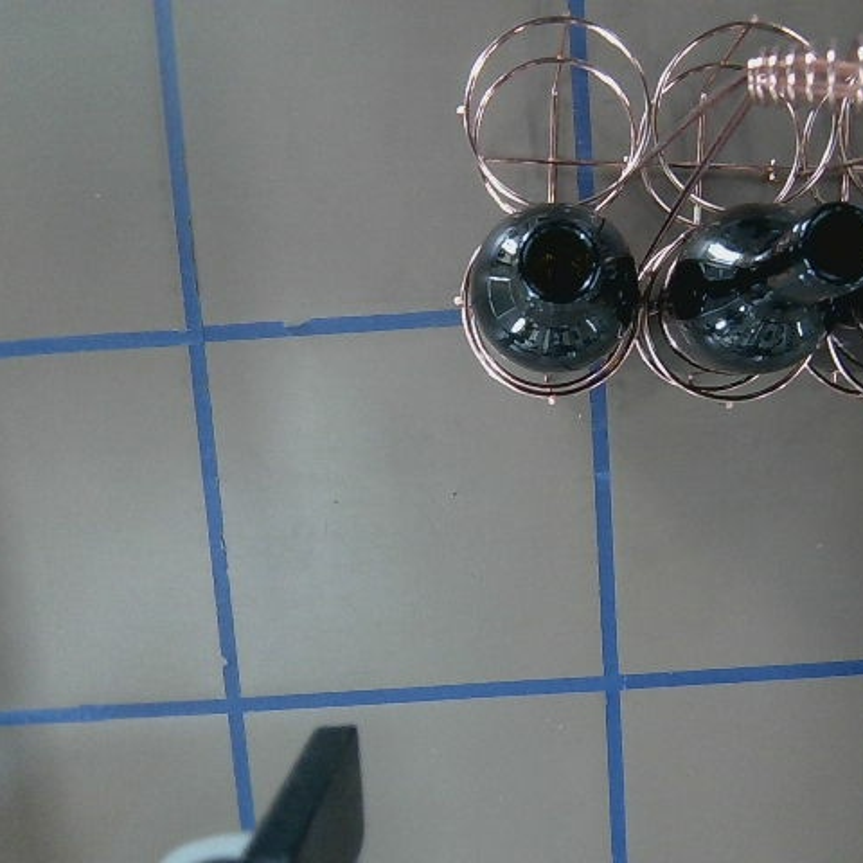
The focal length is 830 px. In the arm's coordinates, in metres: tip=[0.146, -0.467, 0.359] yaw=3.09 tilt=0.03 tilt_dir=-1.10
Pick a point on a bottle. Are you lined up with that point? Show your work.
Bottle: at (552, 288)
Spot straight below the gripper: (576, 484)
Offset right in the image: about -0.011 m
Offset up in the image: about 0.097 m
Image right, in the arm's axes = (cos(yaw), sin(yaw)) = (cos(3.09), sin(3.09)) = (-0.999, 0.052)
Image up, in the arm's axes = (-sin(yaw), cos(yaw)) = (-0.052, -0.999)
Move = offset right * image right + offset up * image up = -0.011 * (-0.999, 0.052) + 0.097 * (-0.052, -0.999) = (0.006, -0.097) m
Target = tip + move = (0.146, -0.467) + (0.006, -0.097) = (0.152, -0.564) m
Length of the move = sqrt(0.006^2 + (-0.097)^2) = 0.097 m
Lined up (within 0.02 m)? 0.097 >= 0.02, so no
